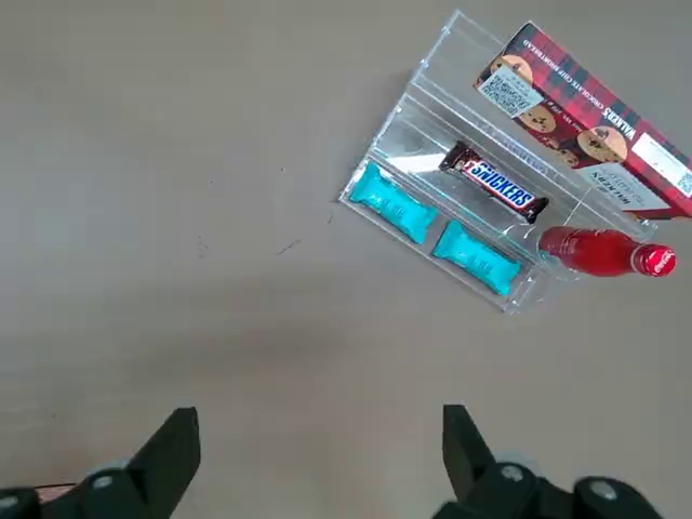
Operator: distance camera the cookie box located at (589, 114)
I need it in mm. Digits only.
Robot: 376
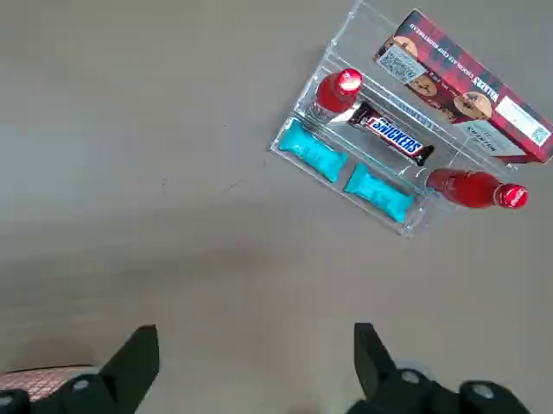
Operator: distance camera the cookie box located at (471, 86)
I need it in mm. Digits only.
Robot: 383
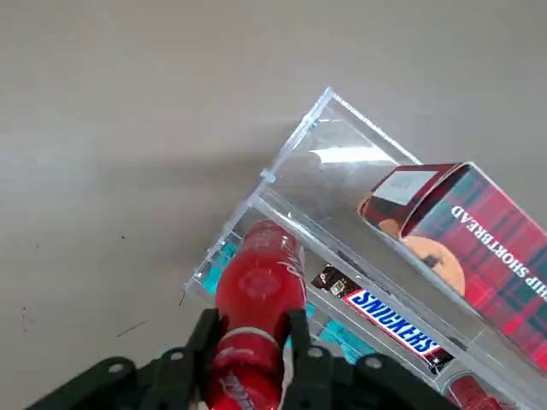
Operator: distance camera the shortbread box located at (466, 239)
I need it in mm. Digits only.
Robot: 128
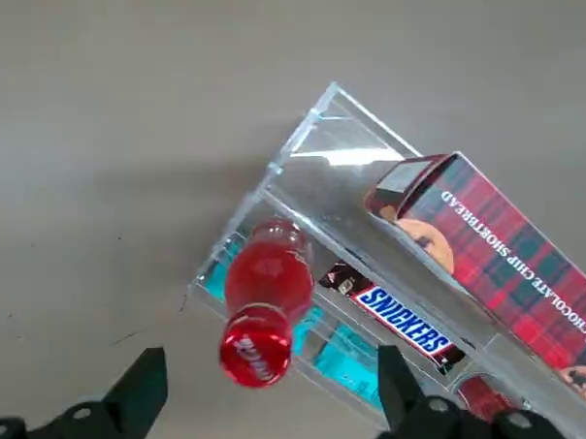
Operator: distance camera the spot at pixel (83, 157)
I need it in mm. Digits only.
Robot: 390
